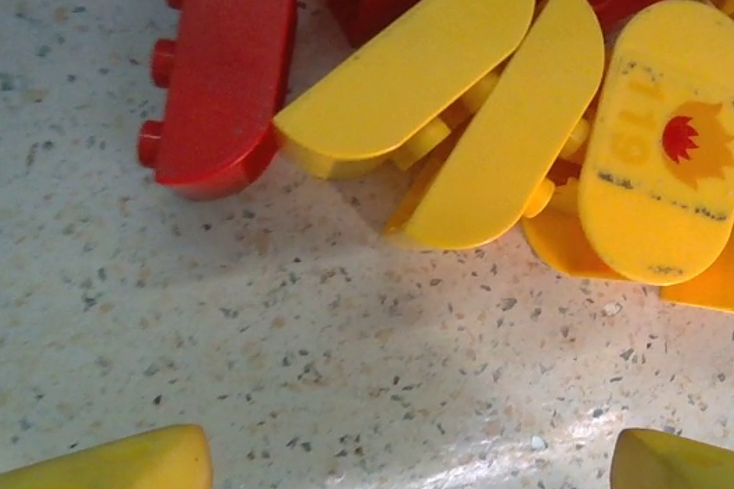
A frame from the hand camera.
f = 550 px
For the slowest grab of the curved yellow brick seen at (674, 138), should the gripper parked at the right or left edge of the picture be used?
left
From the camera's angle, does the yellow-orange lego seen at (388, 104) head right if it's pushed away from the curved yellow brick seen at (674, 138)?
no
